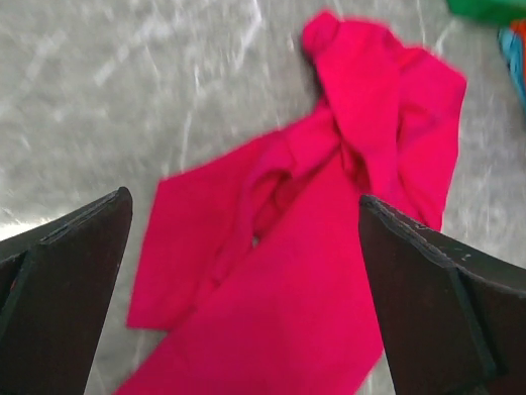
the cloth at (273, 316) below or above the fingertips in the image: below
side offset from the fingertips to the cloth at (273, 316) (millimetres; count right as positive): +16
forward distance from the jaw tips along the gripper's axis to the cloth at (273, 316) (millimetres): 12
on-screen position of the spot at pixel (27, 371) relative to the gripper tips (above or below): below
